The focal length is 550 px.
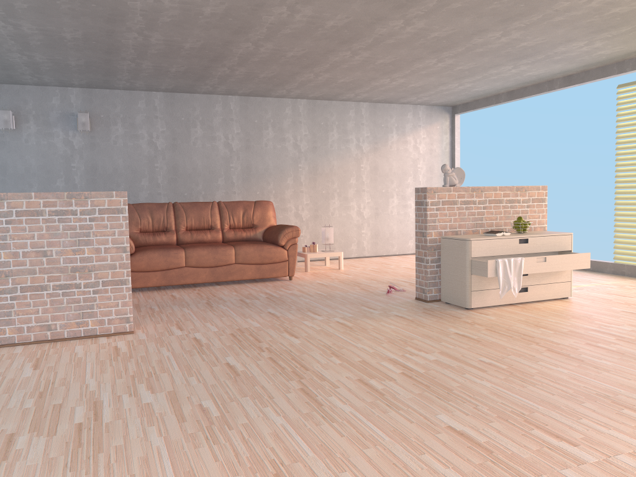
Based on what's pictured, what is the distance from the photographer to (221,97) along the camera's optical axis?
7.86 m

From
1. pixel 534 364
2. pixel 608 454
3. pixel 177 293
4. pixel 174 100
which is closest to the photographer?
pixel 608 454

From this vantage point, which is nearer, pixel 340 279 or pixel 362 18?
pixel 362 18

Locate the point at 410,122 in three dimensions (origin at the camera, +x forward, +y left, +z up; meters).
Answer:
(9.04, -1.52, 1.90)

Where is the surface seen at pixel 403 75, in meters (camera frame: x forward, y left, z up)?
(6.82, -1.06, 2.02)

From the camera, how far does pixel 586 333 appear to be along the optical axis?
12.6 ft

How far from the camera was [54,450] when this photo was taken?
219 cm

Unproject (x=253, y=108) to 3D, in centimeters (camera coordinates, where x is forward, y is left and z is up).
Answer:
(804, 95, 190)

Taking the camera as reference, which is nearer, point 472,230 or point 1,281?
point 1,281

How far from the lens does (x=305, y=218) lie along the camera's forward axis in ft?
27.7

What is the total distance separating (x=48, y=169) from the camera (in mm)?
7097

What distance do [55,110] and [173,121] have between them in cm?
148

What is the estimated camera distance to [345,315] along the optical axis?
15.0 ft

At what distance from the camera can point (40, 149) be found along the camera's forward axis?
7049 millimetres

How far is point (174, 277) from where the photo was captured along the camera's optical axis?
6.06m

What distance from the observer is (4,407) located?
2.67 meters

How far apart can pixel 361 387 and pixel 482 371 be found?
28.4 inches

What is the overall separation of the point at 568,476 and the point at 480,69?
5.56 metres

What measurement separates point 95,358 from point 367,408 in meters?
1.87

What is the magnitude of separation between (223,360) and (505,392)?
1638mm

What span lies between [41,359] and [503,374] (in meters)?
2.79

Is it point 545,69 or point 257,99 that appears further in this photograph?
point 257,99

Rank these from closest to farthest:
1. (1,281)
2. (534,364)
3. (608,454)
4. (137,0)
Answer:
(608,454) < (534,364) < (1,281) < (137,0)
